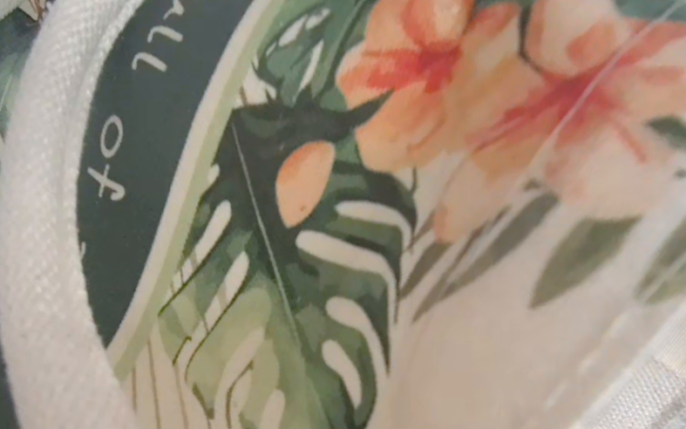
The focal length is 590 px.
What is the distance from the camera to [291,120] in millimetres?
157

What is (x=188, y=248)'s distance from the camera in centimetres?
14.3

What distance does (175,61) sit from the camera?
178 millimetres

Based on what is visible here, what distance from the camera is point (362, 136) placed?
0.145 meters

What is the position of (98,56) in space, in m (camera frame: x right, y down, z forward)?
(-0.073, -0.043, 0.182)

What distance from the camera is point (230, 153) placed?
0.156m

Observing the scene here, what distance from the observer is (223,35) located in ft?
0.592

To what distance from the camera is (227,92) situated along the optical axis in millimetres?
168

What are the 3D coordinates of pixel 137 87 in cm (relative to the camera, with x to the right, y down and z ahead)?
(-6.0, -3.3, 17.4)

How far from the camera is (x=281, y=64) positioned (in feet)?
0.554

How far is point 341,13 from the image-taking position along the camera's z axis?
17.1 cm
